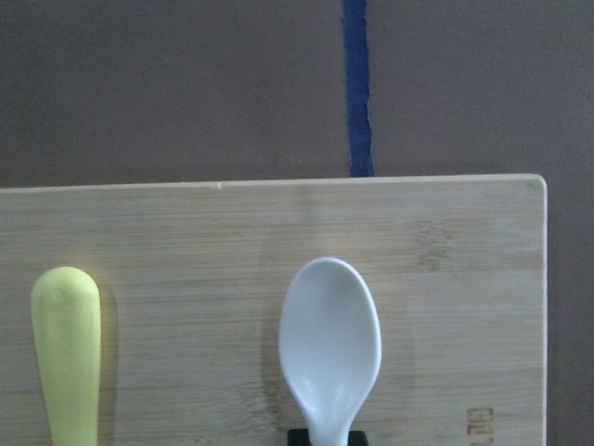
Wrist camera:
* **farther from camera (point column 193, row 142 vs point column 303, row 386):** Point column 193, row 142.
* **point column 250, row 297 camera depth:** 15.5 centimeters.
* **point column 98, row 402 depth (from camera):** 15.4 centimeters.
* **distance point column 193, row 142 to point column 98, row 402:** 10.2 centimeters.
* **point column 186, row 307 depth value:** 15.4 centimeters.
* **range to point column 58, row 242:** 15.2 centimeters.
